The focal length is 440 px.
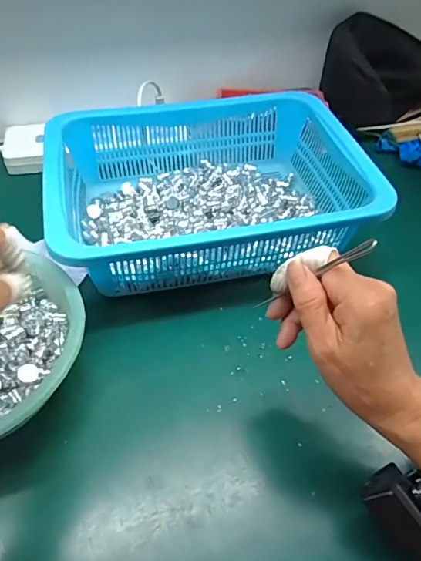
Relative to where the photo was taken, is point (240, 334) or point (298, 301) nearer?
point (298, 301)

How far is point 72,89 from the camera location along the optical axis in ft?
2.19

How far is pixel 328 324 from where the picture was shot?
0.26 meters

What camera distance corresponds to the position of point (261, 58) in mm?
656

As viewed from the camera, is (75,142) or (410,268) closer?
(75,142)

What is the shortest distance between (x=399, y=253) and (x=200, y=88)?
1.296 ft

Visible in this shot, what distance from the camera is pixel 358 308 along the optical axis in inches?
9.75

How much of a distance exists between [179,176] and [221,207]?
0.263 ft

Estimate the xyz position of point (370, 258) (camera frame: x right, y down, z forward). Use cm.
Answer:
(21.3, -2.9, 59.1)

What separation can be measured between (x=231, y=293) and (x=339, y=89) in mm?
361

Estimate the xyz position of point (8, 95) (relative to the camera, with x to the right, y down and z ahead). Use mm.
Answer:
(-283, -260, 622)

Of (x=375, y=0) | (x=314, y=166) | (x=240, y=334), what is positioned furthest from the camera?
(x=375, y=0)

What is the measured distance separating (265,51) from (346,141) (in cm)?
26.1

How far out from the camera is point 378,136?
633 millimetres

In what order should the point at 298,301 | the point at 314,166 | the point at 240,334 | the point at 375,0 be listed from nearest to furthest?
1. the point at 298,301
2. the point at 240,334
3. the point at 314,166
4. the point at 375,0

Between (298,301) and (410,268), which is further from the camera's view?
(410,268)

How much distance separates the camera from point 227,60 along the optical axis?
2.196 feet

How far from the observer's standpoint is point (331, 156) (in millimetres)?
494

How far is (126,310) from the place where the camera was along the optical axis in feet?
1.44

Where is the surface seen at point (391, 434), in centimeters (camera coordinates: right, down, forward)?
(10.9, 9.3, 26.8)

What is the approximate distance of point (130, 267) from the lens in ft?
1.32

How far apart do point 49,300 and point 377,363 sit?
0.934ft
